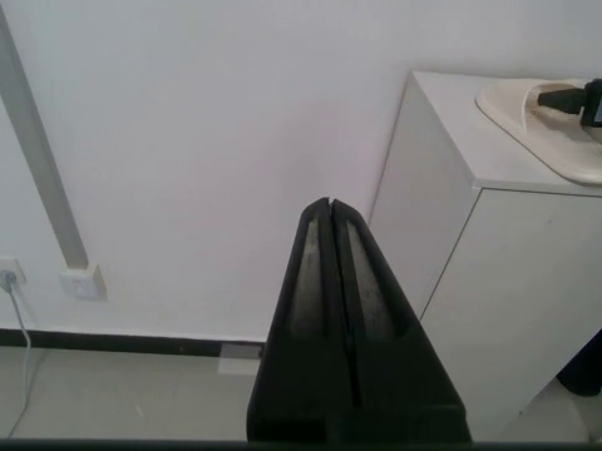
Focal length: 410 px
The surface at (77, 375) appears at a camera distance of 1.105 m.
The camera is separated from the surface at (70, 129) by 0.722 m.
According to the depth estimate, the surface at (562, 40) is 0.651 m from the camera.
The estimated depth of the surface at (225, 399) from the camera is 1.102 m.
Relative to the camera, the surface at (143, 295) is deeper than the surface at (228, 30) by 0.390 m.
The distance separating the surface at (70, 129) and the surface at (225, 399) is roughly 0.775 m.
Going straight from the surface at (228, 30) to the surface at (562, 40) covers 0.527 m.
